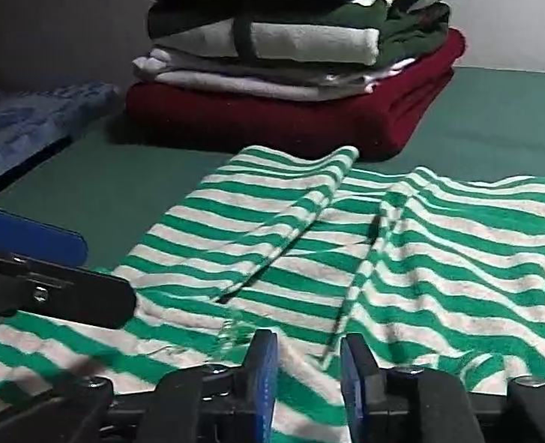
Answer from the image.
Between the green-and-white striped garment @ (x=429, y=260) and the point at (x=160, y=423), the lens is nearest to the point at (x=160, y=423).
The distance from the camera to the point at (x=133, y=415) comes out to 3 in.
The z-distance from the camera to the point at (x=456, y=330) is 9 in.
